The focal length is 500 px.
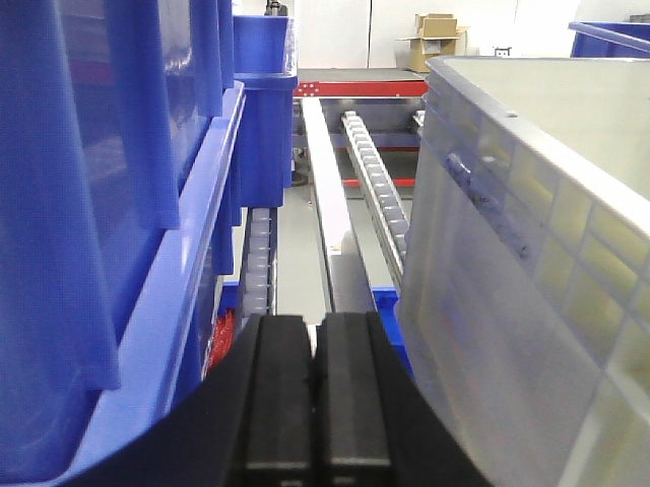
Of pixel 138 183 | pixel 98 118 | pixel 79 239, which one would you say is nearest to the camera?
pixel 79 239

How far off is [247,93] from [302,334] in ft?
1.755

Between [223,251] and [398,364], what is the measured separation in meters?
0.434

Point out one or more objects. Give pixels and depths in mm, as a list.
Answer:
- blue plastic bin [112, 203]: 199 mm

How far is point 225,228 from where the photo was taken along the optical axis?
0.512 metres

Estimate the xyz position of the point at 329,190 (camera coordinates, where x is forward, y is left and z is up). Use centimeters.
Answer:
(64.7, -2.1, 4.0)

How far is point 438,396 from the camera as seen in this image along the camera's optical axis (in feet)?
1.167

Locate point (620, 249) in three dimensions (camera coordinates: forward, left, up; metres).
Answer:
(0.158, -0.095, -0.009)

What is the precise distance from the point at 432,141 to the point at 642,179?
207 millimetres

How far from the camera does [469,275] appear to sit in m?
0.301

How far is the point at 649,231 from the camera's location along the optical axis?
0.144 m

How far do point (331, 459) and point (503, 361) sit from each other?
0.212m

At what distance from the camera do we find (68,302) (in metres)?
0.145

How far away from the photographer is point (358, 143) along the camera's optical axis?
0.979m

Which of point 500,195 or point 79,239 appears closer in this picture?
point 79,239

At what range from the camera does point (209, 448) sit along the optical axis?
0.225 ft

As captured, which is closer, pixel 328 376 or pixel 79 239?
pixel 328 376

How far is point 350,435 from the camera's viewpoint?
75 millimetres
